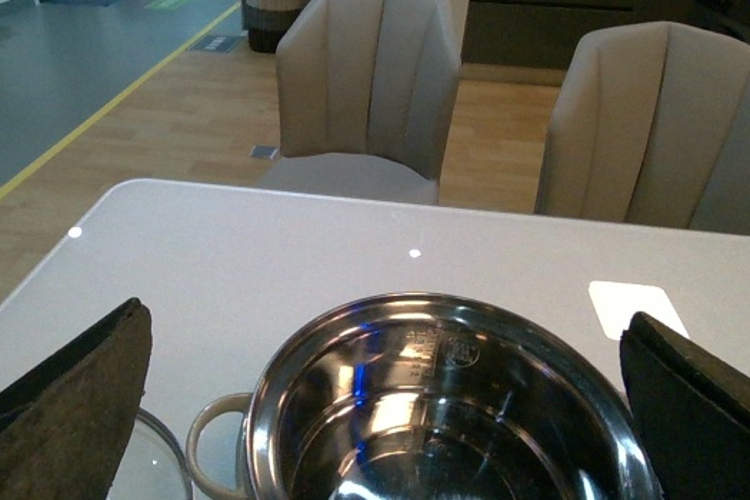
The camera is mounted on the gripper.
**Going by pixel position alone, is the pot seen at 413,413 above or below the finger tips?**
Below.

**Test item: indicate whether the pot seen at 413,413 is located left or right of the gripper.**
Right.

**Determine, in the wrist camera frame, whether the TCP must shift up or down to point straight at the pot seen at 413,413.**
Down.

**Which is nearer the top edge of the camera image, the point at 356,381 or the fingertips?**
The fingertips.

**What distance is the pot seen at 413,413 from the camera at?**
Approx. 0.435 m.

